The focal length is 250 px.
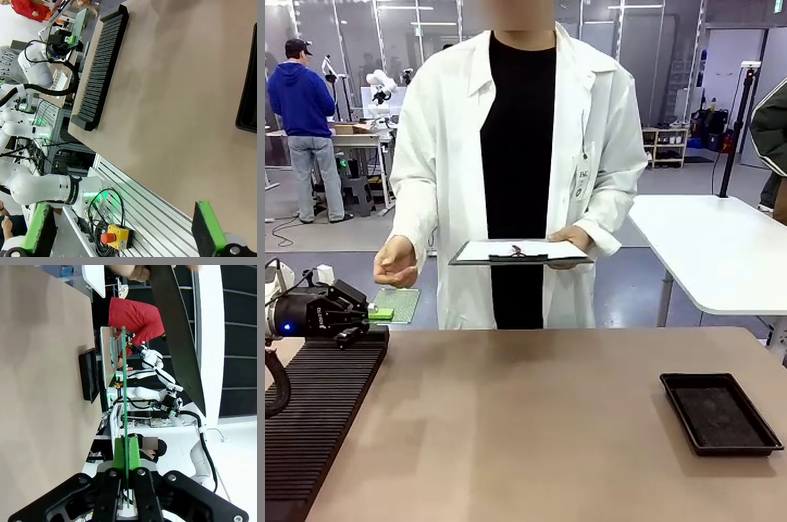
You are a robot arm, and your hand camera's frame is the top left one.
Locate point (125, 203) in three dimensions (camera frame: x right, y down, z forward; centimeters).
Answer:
(-1.0, 28.5, 91.4)

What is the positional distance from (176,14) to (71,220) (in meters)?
1.028

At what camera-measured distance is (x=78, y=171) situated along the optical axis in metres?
2.337

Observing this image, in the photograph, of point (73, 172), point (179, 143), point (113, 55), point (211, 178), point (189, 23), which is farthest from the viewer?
point (73, 172)

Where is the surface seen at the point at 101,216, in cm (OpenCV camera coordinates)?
(-11.2, 36.5, 98.9)

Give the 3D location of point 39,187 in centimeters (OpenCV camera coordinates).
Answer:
(-35.1, 23.1, 92.1)

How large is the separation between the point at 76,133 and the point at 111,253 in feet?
1.718

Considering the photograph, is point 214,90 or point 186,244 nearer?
point 214,90

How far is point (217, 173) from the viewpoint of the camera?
0.429 m

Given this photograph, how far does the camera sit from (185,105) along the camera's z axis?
1.756ft

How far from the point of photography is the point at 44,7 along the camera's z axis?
4020 millimetres

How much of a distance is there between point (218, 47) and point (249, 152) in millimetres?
229

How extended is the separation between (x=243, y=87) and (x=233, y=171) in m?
0.151

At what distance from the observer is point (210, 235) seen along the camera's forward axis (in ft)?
0.386

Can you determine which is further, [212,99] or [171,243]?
[171,243]

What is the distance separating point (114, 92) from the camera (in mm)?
839

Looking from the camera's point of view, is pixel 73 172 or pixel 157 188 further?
pixel 73 172

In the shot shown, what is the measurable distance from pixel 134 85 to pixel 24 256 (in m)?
0.665

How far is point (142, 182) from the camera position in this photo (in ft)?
2.012

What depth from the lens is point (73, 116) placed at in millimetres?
1004

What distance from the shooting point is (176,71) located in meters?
0.586

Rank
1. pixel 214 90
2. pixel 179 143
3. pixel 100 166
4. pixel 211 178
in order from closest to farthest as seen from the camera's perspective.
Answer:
1. pixel 211 178
2. pixel 214 90
3. pixel 179 143
4. pixel 100 166

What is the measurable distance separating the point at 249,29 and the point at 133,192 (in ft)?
2.188
